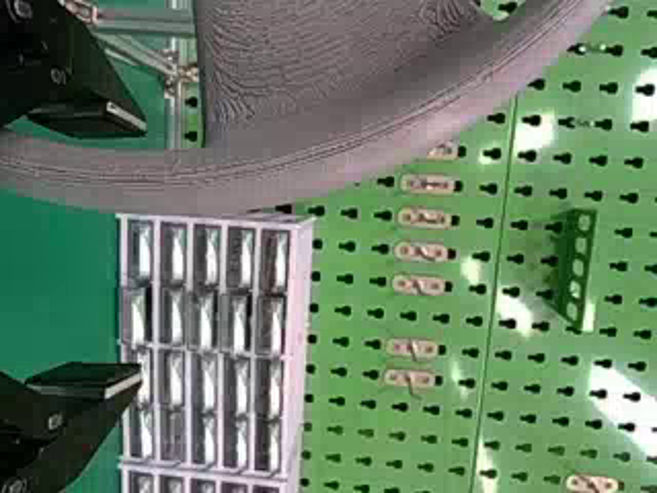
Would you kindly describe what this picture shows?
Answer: The picture shows two black gripper fingers at the left, a pale rack with rows of small compartments, a curved grey ridged object across the top, and a green pegboard with small pale fittings and a green holder with round holes attached.
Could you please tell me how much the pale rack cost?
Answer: I'm afraid I can't tell the rack's price from a photo.
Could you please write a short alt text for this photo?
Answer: Black gripper fingers near a pale rack of small clear-fronted compartments beside a green pegboard.
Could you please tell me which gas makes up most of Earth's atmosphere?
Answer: Nitrogen makes up most of Earth's atmosphere, at about 78 percent.
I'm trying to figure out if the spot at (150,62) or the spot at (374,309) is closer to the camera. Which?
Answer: the spot at (150,62)
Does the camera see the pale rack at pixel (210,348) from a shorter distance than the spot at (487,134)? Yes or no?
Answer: yes
